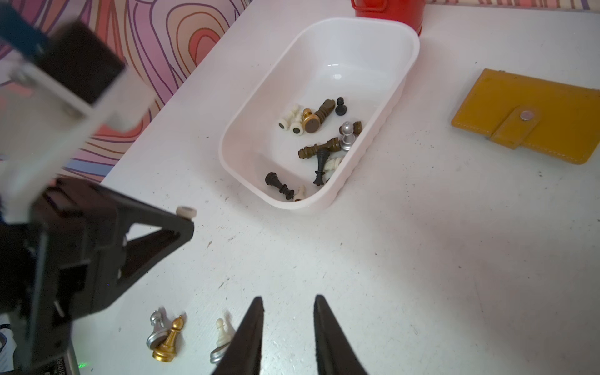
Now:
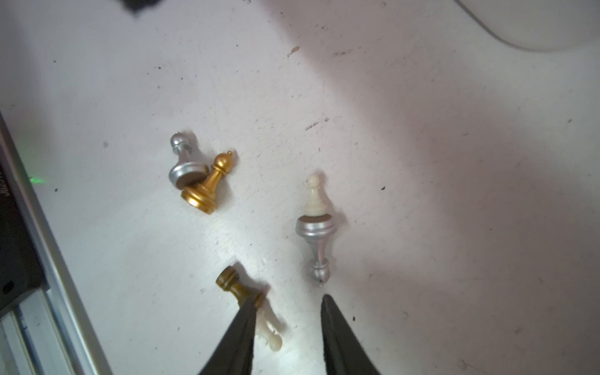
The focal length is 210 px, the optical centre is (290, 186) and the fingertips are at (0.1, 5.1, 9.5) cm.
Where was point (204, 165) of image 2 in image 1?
[166, 330]
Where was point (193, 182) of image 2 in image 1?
[159, 344]
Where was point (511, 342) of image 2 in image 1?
out of view
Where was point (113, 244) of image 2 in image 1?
out of view
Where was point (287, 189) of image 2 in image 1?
[212, 329]
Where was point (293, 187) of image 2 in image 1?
[215, 328]
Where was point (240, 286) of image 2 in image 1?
out of view
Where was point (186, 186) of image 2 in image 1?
[155, 348]
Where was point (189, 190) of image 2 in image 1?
[155, 351]
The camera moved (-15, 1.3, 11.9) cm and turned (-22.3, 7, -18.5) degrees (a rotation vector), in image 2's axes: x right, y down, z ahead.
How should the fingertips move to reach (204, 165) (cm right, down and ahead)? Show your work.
Match in image 1: (166, 330)
Lens distortion: small
With the camera's turn undone = (166, 330) rotated by (22.3, -7, 18.5) degrees = (123, 194)
Disparity in x = 123 - 204 = -81 px
Pixels from centre = 123 - 290 = -167 px
Depth = (focal length * move right - pixels from centre * move ahead) / disparity = (210 * (-15) - (-167) * 11.9) / (-81) = (-3150 - (-1987.3)) / (-81) = -1162.7 / (-81) = 14.4 cm
Right of the camera = (x - centre x) * depth / focal length = (204 - 290) * 14.4 / 210 = -5.9 cm
Down from the camera = (y - centre y) * depth / focal length = (165 - 186) * 14.4 / 210 = -1.4 cm
From the fingertips = (right, down, depth) - fingertips = (-5.9, -1.4, 14.4) - (0.1, 5.1, 9.5) = (-6.0, -6.5, 4.9) cm
Between the fingers? no
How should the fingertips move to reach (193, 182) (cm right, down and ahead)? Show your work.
Match in image 1: (159, 344)
Lens distortion: small
With the camera's turn undone = (159, 344) rotated by (22.3, -7, 18.5) degrees = (115, 203)
Disparity in x = 115 - 193 = -78 px
Pixels from centre = 115 - 290 = -175 px
Depth = (focal length * move right - pixels from centre * move ahead) / disparity = (210 * (-15) - (-175) * 11.9) / (-78) = (-3150 - (-2082.5)) / (-78) = -1067.5 / (-78) = 13.7 cm
Right of the camera = (x - centre x) * depth / focal length = (193 - 290) * 13.7 / 210 = -6.3 cm
Down from the camera = (y - centre y) * depth / focal length = (182 - 186) * 13.7 / 210 = -0.3 cm
From the fingertips = (right, down, depth) - fingertips = (-6.3, -0.3, 13.7) - (0.1, 5.1, 9.5) = (-6.4, -5.4, 4.2) cm
Between the fingers? no
